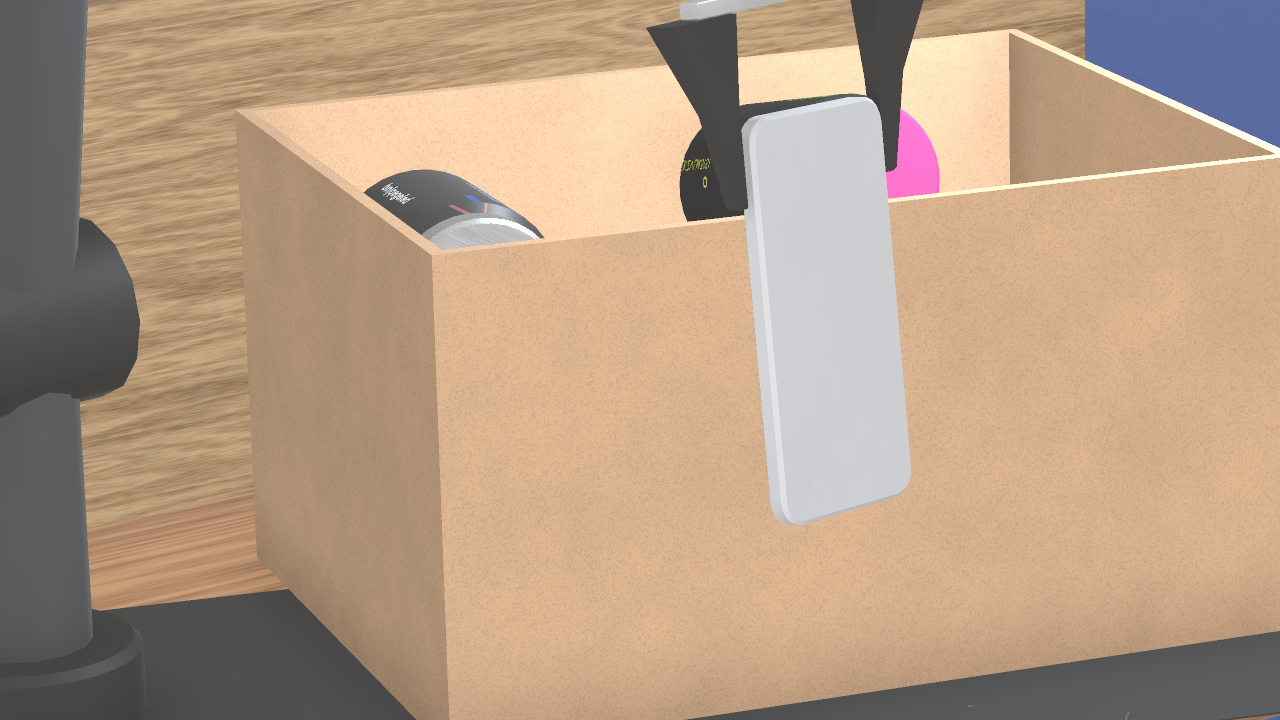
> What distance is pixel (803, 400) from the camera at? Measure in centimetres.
174 cm
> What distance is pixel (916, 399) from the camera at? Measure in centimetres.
218 cm
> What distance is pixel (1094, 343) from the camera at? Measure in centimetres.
220 cm
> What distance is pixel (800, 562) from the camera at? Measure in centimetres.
218 cm
